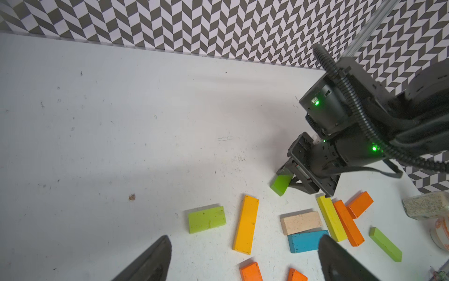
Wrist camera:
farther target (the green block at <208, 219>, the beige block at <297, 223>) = the beige block
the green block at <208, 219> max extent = 6cm
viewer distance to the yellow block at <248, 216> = 28cm
